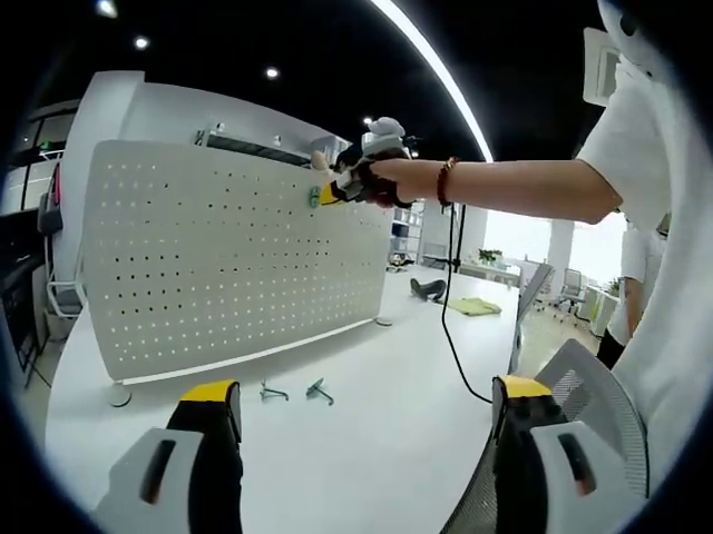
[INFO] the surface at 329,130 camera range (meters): 3.211
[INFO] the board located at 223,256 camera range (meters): 0.330
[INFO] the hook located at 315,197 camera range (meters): 0.449
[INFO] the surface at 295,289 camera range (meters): 0.462
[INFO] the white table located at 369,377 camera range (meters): 0.412
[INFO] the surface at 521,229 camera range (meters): 4.583
